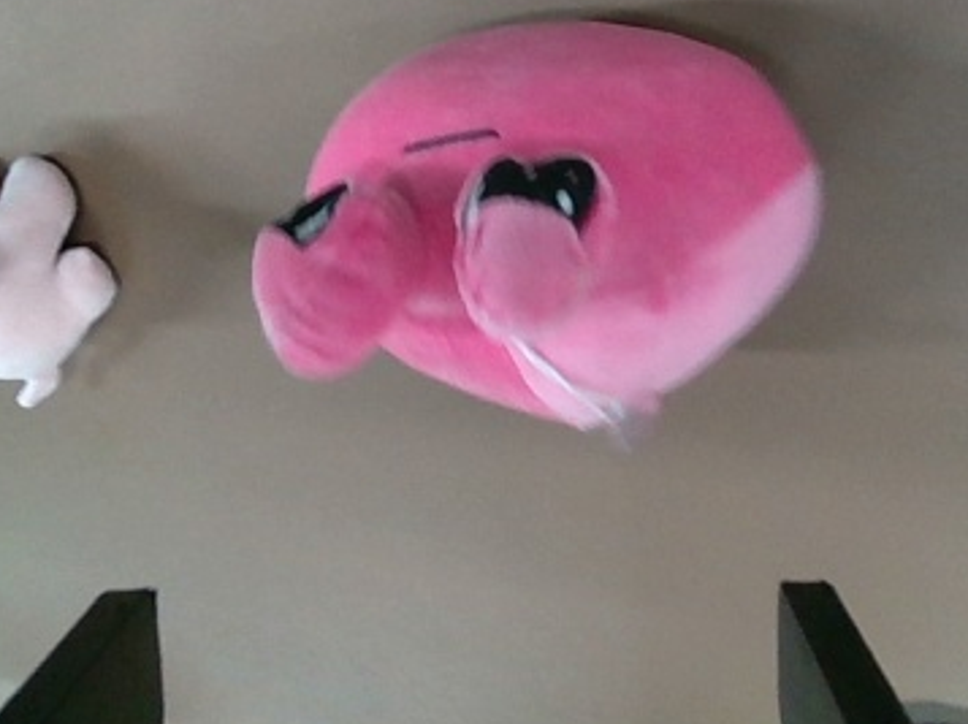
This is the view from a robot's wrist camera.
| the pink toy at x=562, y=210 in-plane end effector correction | right by 18 mm / up by 49 mm |
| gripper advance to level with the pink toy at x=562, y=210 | 118 mm |
